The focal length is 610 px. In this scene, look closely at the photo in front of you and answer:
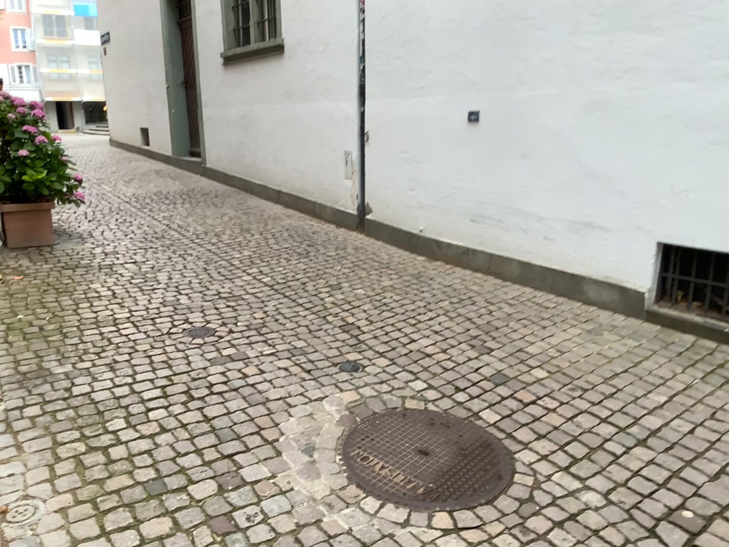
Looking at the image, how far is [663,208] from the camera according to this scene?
361cm

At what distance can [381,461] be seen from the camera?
8.27 ft

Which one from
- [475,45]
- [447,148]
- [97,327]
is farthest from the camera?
[447,148]

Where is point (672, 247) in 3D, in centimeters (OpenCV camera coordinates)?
(192, -16, 371)

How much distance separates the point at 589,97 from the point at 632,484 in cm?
248

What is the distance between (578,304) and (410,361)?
140cm

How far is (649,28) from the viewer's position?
3.52 metres

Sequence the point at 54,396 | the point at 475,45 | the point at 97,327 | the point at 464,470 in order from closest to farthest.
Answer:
the point at 464,470, the point at 54,396, the point at 97,327, the point at 475,45

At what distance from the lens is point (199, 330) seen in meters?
3.74

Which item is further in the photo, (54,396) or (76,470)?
(54,396)

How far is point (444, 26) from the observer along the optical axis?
473 centimetres

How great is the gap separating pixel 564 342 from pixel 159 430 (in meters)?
2.30

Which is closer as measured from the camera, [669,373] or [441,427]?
[441,427]

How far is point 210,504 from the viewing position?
2.18 m

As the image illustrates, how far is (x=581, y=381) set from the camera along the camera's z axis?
10.3 ft

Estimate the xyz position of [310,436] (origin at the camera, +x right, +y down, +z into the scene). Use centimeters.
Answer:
(-21, 72, 267)

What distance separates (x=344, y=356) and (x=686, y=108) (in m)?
2.39

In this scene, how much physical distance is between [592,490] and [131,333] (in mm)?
2657

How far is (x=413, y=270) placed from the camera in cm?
490

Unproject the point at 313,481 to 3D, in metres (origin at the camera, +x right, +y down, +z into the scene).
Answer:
(-0.18, 0.81, 2.36)

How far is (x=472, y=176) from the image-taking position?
4754mm

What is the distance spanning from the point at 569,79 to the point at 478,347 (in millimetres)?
1868

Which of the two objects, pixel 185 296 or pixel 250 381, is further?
pixel 185 296
